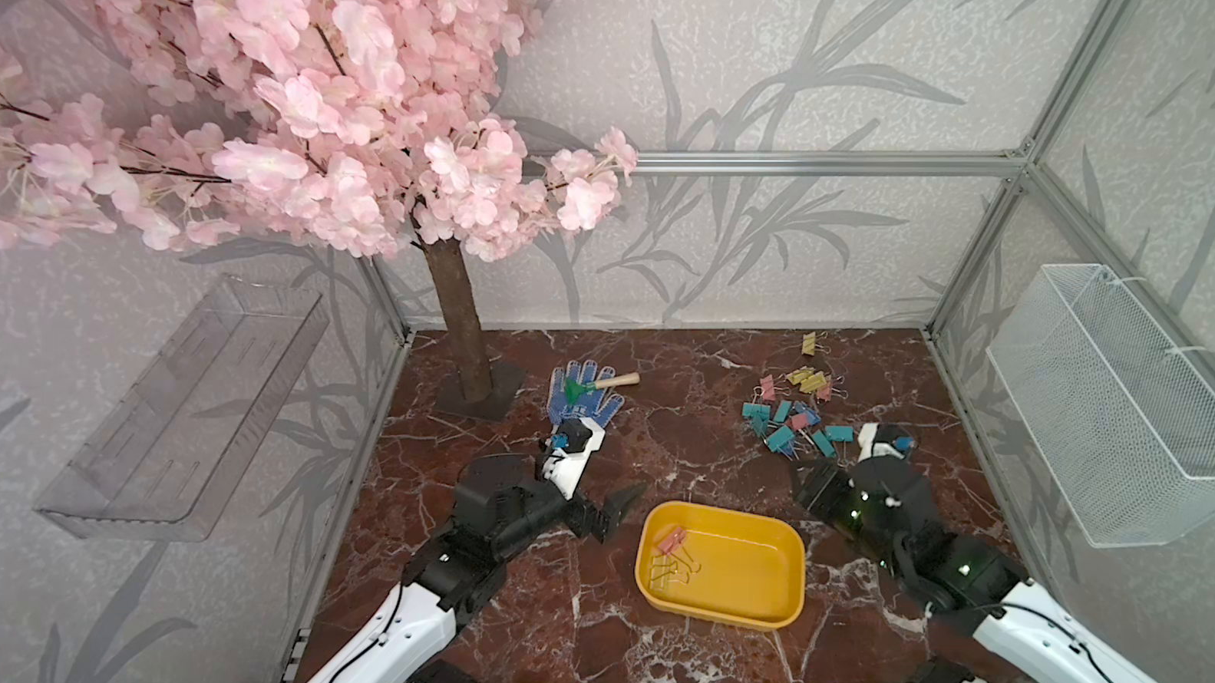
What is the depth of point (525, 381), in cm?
114.7
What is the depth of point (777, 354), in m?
1.190
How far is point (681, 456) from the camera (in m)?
1.030
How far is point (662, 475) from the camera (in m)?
1.004
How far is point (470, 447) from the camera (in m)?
1.039
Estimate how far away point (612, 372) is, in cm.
115.5
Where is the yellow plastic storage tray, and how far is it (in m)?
(755, 565), 0.898 m
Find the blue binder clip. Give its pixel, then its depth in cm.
(800, 408), 105.7 cm
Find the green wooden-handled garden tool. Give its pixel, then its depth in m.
(575, 389), 1.116 m
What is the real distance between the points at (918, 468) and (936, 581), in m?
0.533
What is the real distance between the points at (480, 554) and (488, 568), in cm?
2.1
